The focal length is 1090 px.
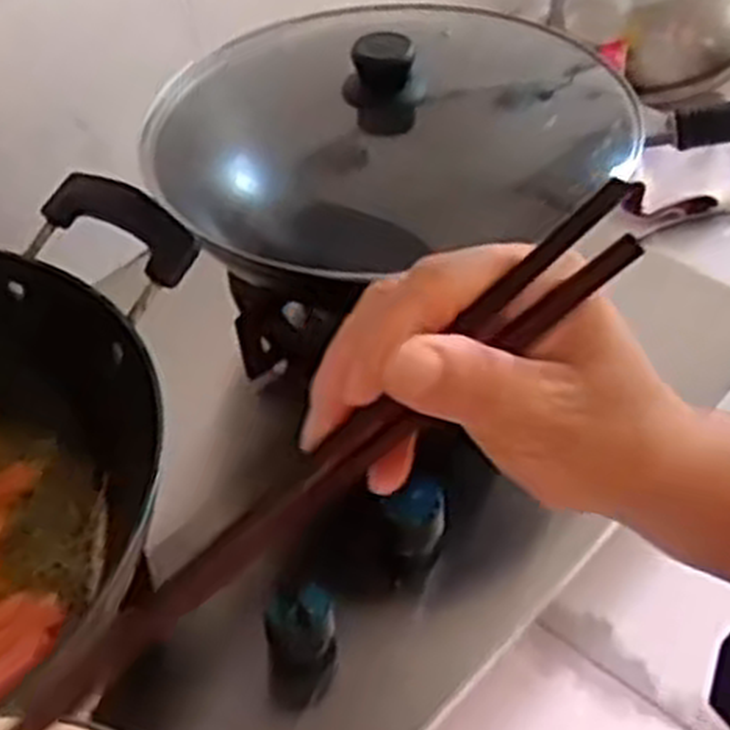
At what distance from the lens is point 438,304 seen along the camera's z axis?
0.969 ft

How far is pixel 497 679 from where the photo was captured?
2.370 feet

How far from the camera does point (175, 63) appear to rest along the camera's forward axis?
3.237 feet

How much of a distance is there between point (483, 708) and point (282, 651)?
0.549 feet

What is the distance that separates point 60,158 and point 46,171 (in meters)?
0.017

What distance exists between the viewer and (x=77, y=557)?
582mm

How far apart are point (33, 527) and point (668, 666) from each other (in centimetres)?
39.6

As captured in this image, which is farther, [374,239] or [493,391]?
[374,239]

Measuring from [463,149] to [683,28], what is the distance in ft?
1.564

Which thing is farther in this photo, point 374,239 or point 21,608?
point 374,239

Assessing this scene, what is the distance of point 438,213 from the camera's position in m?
0.734

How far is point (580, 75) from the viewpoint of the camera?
0.843 meters

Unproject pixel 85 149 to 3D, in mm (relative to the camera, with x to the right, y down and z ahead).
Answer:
(-237, -183, 917)

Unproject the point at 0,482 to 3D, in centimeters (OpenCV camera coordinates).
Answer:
(-20.1, 6.4, 61.4)

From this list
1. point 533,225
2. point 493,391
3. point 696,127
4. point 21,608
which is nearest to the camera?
point 493,391

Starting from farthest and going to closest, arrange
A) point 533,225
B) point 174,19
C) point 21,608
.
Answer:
point 174,19, point 533,225, point 21,608

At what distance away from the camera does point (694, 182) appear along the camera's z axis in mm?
1007

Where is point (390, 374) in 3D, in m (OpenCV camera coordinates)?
(0.007, 0.002, 0.284)

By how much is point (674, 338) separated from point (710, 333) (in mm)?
28

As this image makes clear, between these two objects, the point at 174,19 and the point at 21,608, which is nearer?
the point at 21,608

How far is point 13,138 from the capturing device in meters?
0.867

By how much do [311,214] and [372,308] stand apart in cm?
42.0

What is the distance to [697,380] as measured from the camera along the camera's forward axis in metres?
0.804
